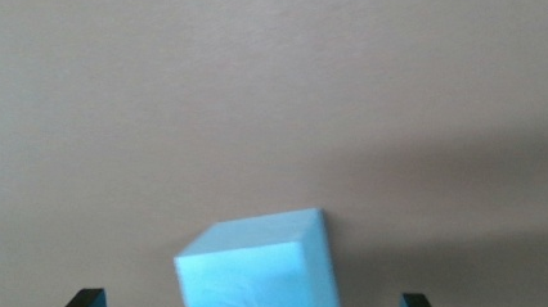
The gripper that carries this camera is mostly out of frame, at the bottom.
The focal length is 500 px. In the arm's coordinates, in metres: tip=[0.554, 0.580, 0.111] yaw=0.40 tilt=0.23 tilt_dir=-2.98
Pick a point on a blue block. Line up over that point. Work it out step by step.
Blue block: at (259, 296)
Spot straight below the gripper: (298, 240)
Gap right in the image ≈ -0.018 m
Gap up in the image ≈ -0.025 m
Image right, in the arm's axes = (cos(yaw), sin(yaw)) = (cos(0.40), sin(0.40)) = (0.921, 0.389)
Image up, in the arm's axes = (-sin(yaw), cos(yaw)) = (-0.389, 0.921)
Move = gap right * image right + gap up * image up = -0.018 * (0.921, 0.389) + (-0.025) * (-0.389, 0.921) = (-0.007, -0.030) m
Target = tip + move = (0.554, 0.580) + (-0.007, -0.030) = (0.547, 0.550) m
Distance to move = sqrt((-0.007)^2 + (-0.030)^2) = 0.031 m
Already lined up (within 0.02 m)? 0.031 >= 0.02, so no
